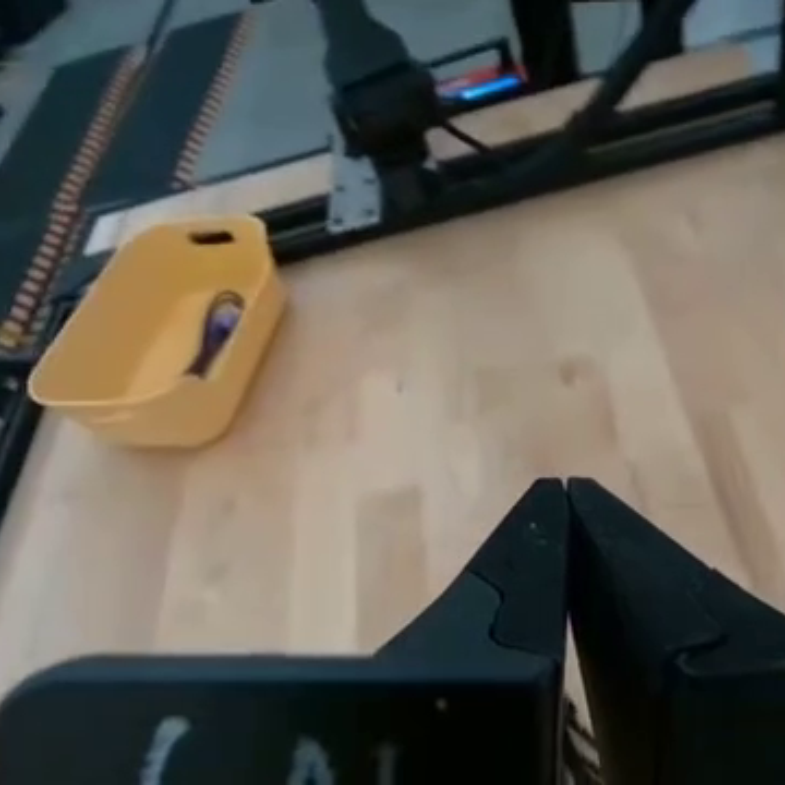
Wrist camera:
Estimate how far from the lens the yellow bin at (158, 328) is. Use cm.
It's 64.3cm away.
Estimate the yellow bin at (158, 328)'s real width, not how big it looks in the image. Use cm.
Looks like 16.0cm.
